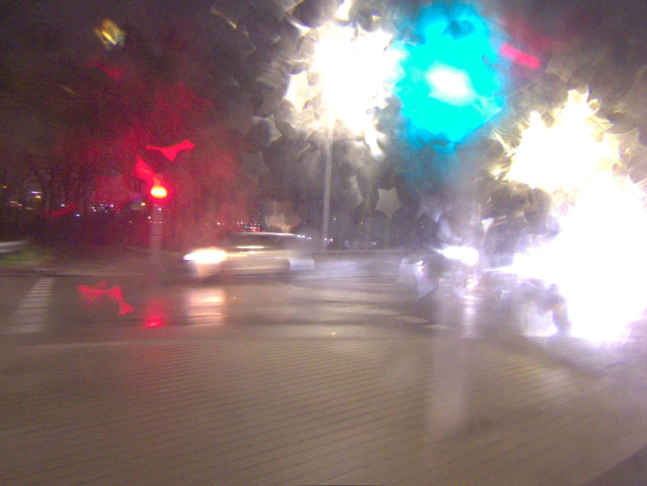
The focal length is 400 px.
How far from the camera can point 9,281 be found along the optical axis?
9.80 meters

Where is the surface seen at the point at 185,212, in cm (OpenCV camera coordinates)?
(-725, -155, 2141)

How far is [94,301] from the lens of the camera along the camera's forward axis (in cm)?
730

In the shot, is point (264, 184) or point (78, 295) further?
point (264, 184)

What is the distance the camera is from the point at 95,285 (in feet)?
31.3

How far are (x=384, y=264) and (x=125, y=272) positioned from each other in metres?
10.9

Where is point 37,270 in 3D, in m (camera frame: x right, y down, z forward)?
(-8.67, 0.80, 12.57)

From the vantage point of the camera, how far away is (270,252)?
40.4ft

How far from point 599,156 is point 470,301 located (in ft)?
65.6

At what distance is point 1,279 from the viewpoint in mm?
10355

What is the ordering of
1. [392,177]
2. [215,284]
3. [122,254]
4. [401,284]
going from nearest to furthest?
[215,284] < [401,284] < [122,254] < [392,177]

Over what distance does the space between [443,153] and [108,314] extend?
18.6 ft

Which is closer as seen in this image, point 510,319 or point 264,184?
point 510,319

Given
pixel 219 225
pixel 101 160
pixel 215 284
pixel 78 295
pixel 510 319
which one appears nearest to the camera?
pixel 510 319

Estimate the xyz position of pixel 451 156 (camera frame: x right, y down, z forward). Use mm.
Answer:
(966, -622, 2956)

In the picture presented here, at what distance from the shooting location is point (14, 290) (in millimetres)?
8195

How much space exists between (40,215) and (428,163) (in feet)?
133

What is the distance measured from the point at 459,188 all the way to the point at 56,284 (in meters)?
9.73

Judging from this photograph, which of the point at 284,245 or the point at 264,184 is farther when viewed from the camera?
the point at 264,184

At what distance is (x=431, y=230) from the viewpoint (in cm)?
2998

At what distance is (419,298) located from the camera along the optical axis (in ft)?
29.1

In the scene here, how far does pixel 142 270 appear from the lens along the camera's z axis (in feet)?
45.3

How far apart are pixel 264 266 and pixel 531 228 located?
34352mm
